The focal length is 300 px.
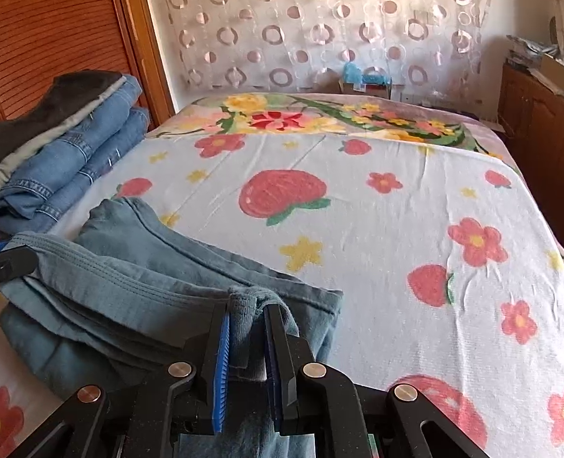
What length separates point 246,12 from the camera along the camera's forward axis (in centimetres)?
141.2

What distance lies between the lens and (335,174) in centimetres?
28.0

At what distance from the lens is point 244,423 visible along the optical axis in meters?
0.108

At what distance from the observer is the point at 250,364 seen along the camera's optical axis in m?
0.109

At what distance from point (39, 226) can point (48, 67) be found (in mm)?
880

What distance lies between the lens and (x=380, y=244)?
8.32 inches

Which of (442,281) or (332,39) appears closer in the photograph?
(442,281)

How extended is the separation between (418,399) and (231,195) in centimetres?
23.2

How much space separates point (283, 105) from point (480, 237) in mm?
1014

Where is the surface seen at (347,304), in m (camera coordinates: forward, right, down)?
(0.178, 0.040, 0.044)

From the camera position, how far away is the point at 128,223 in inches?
8.83

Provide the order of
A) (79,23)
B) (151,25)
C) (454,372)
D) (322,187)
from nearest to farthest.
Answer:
(454,372) < (322,187) < (79,23) < (151,25)

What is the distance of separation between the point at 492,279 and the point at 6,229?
0.459 m

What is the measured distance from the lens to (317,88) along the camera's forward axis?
1683 mm

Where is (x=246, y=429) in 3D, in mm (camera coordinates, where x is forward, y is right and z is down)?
(106, -12, 81)

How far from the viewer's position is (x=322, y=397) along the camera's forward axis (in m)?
0.068

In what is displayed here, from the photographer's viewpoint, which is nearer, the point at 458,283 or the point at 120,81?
the point at 458,283

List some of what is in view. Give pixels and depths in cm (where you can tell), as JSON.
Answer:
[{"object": "strawberry bedspread", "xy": [393, 222], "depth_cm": 22.7}, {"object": "grey-blue pants", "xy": [162, 295]}]
